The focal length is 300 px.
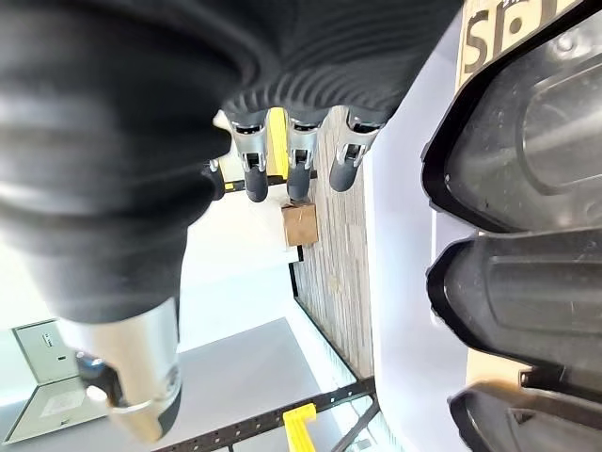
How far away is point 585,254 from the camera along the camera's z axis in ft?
0.735

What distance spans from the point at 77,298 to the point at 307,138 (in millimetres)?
120

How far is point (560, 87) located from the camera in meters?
0.217

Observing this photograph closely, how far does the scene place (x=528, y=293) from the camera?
0.899 ft

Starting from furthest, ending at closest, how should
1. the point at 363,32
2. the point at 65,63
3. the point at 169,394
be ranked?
the point at 169,394, the point at 363,32, the point at 65,63

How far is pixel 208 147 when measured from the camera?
0.209 feet

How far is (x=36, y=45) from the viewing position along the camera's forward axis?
4.0cm

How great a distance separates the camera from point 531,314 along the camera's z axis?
27.3cm

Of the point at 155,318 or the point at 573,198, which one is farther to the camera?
the point at 573,198

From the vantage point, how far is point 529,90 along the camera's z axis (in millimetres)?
236

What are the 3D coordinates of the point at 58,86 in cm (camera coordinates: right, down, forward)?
(-3.3, -2.2, 4.3)

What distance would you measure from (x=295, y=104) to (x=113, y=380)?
0.293 feet

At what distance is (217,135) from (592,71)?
27.6 cm

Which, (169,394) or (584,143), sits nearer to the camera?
(169,394)

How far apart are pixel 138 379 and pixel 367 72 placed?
0.324 ft

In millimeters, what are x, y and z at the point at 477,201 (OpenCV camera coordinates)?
(185, -38, 290)

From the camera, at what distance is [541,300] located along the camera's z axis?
0.862 feet

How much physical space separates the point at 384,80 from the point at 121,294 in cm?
8.5

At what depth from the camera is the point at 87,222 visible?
0.178 ft

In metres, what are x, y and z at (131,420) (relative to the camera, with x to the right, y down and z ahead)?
(-0.043, 0.050, 0.082)

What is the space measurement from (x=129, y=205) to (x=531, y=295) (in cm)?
33.7

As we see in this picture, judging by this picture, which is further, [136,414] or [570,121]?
[570,121]

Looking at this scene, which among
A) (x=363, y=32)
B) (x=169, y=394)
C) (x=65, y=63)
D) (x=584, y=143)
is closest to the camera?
(x=65, y=63)
